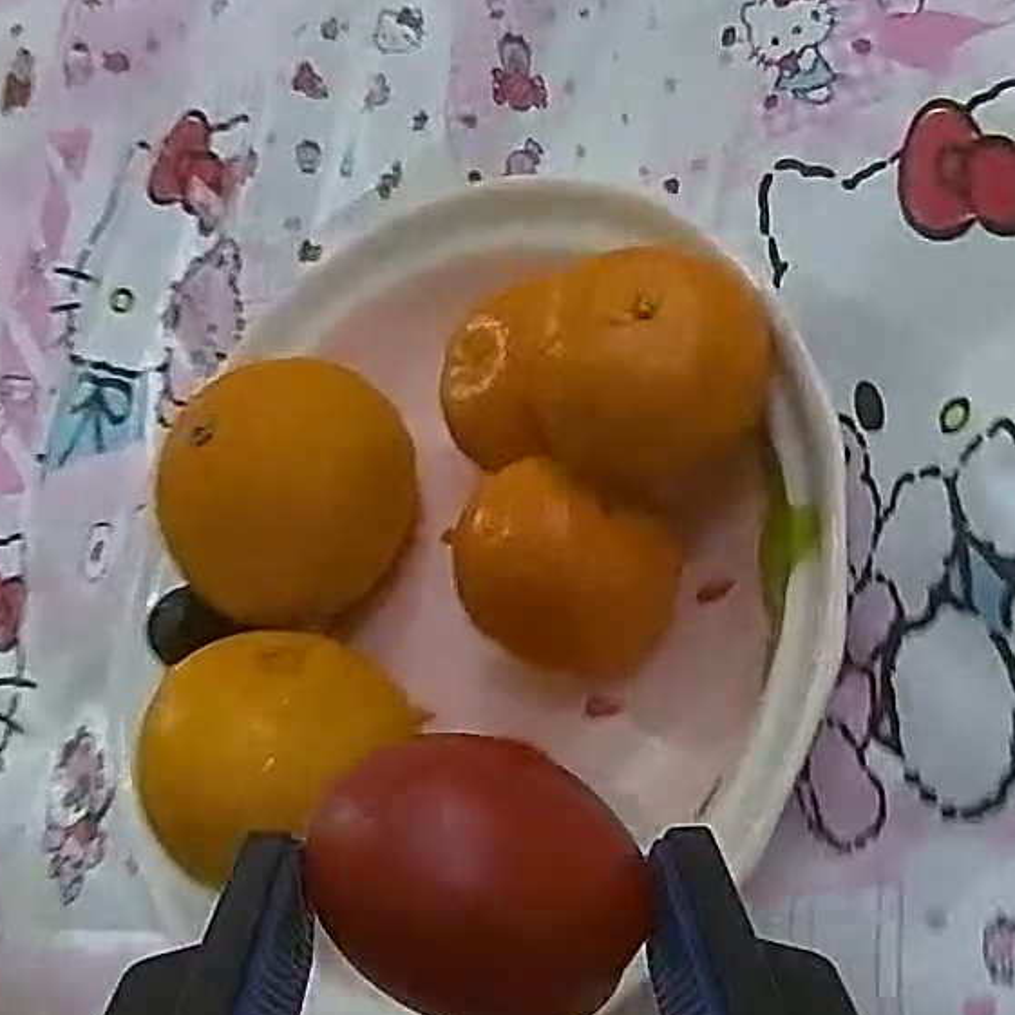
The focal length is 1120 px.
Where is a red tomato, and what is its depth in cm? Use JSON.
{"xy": [476, 903], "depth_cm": 11.3}
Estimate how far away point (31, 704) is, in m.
0.336
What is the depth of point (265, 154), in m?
0.321
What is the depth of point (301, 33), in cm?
32.5
